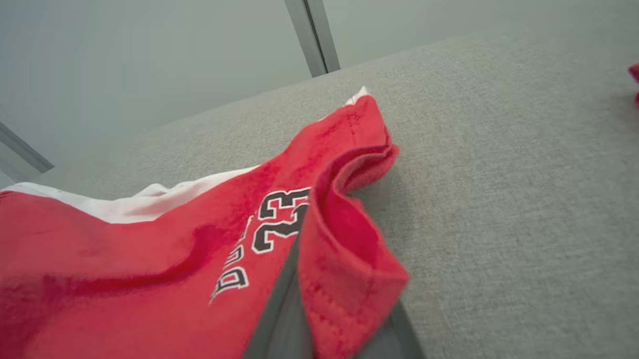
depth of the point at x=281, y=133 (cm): 24.2
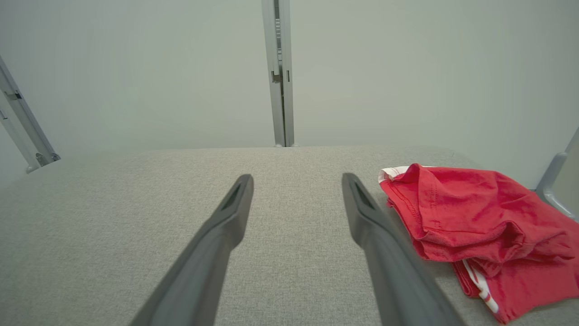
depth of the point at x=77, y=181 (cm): 43.9
